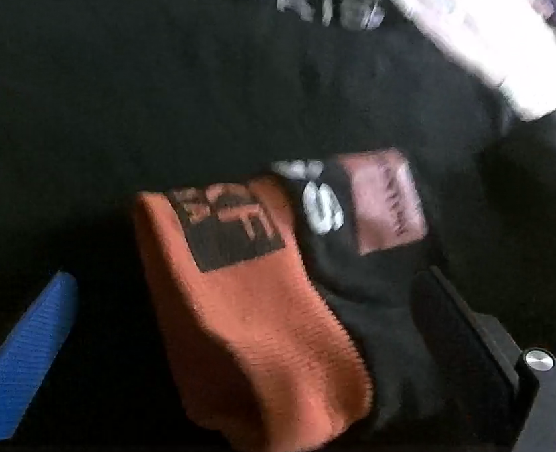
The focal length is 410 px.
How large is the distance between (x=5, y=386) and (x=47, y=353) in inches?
0.87

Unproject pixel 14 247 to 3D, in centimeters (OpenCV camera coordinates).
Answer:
(-7.7, 0.9, 10.4)

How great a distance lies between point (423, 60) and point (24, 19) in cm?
22.9

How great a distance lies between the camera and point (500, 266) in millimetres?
211

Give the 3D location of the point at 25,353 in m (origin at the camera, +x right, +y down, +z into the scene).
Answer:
(-0.055, 0.031, 0.078)

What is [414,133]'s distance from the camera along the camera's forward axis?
21.0 cm

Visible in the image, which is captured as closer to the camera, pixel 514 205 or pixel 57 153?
pixel 57 153

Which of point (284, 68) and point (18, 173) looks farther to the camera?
point (284, 68)

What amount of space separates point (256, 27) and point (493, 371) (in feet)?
0.563

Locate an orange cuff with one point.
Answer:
(253, 325)

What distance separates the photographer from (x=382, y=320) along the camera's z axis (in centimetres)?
15.8

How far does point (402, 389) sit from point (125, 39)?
0.176 meters

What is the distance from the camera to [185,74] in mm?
151

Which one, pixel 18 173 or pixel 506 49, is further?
pixel 506 49

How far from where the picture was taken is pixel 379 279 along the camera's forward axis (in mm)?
162

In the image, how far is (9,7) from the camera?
0.116 metres

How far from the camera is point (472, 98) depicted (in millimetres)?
256

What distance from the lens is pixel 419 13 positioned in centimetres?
29.5
